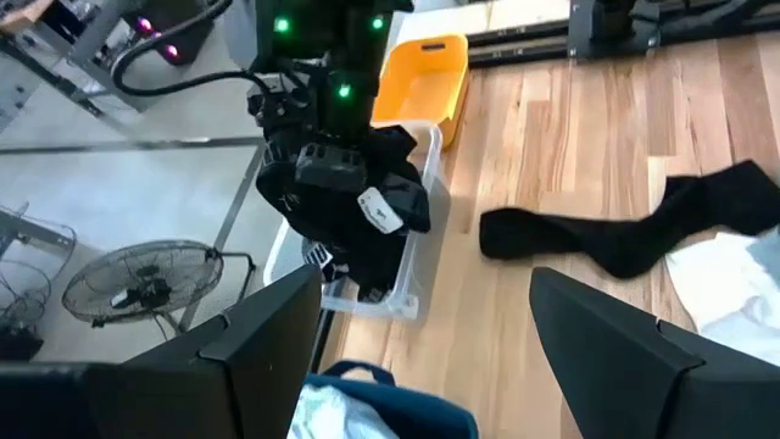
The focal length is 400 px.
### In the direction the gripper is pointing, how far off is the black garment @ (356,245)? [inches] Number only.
12.3

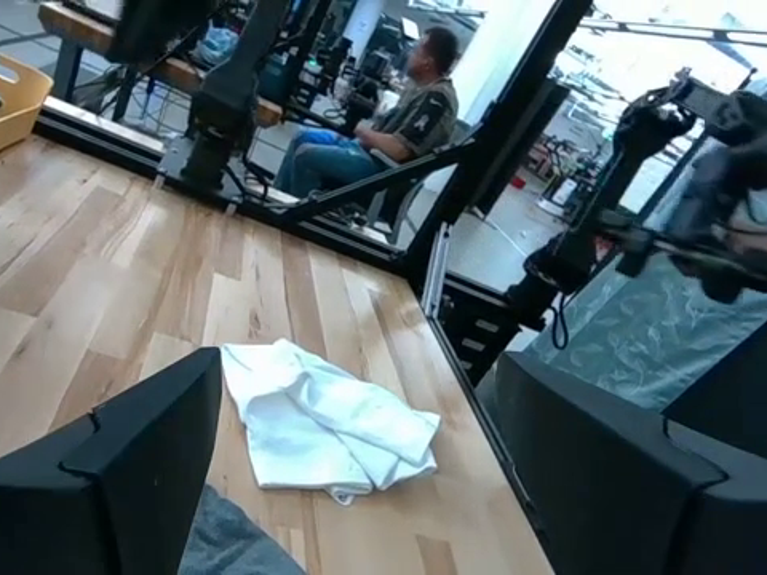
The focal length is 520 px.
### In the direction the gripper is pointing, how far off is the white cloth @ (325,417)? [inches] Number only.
10.5

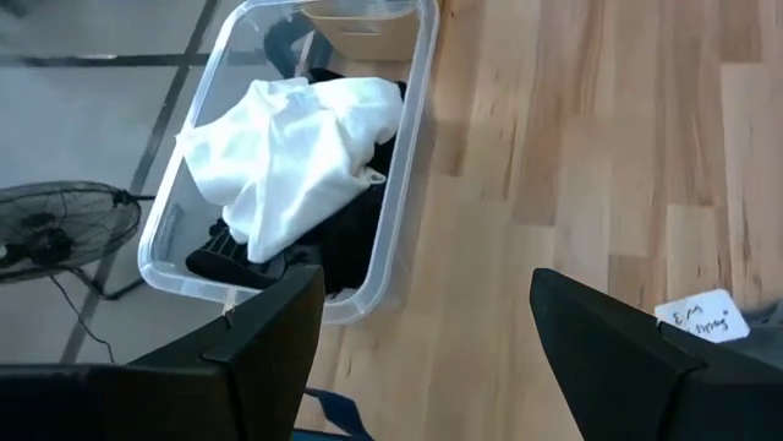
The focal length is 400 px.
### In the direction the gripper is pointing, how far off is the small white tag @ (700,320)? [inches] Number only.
6.3

